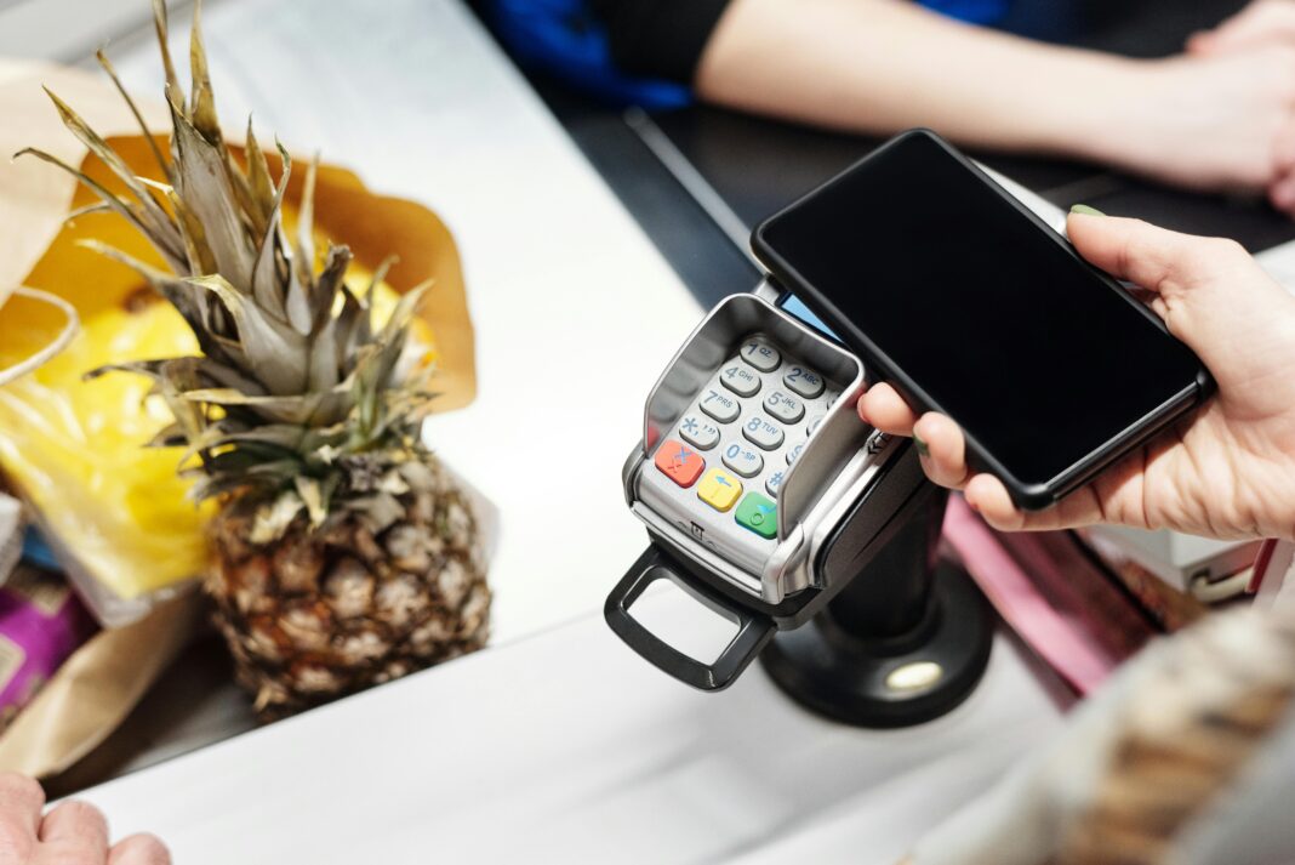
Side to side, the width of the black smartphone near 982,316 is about 0.077 meters.
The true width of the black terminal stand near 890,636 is 0.081 meters.
